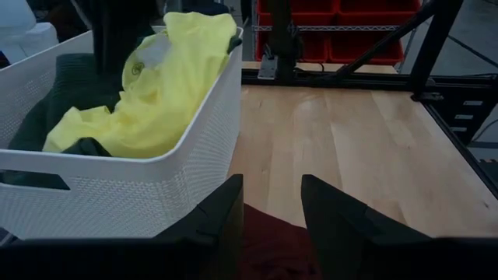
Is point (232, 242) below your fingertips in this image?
yes
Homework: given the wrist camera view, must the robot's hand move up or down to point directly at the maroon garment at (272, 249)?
down
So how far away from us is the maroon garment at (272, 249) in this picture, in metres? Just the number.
0.347
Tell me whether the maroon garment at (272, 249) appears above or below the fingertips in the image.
below
